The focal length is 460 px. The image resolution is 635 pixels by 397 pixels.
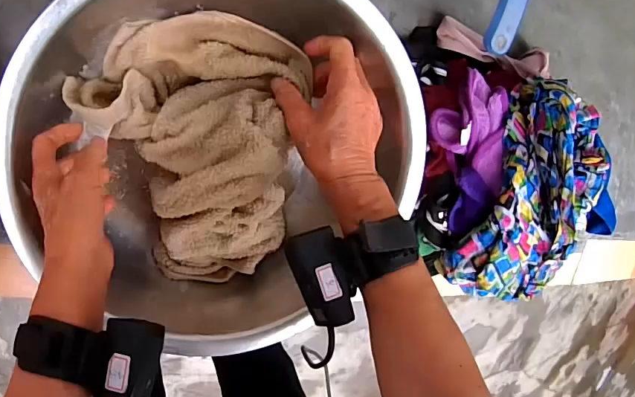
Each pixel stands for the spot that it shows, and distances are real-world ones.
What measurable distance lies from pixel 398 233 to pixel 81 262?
0.683 feet

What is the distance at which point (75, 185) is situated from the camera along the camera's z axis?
26.3 centimetres

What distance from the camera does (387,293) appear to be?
31.0 cm

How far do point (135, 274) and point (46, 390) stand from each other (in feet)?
0.642

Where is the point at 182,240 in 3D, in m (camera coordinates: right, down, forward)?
(-0.118, 0.037, 0.390)

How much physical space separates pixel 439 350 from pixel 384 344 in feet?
0.135

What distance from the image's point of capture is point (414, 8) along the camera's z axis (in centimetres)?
44.8

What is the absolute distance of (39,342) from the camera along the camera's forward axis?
22.7 centimetres

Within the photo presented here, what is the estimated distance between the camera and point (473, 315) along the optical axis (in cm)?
131.3

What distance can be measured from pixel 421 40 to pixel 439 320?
0.949ft

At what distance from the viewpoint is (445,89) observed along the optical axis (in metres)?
0.426

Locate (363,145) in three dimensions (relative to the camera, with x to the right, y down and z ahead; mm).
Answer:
(35, -39, 341)

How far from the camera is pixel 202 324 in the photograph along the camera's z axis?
40.2 centimetres

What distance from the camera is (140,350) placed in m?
0.247

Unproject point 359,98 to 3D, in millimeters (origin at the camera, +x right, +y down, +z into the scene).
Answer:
(33, -75, 339)

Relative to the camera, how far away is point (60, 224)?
10.03 inches
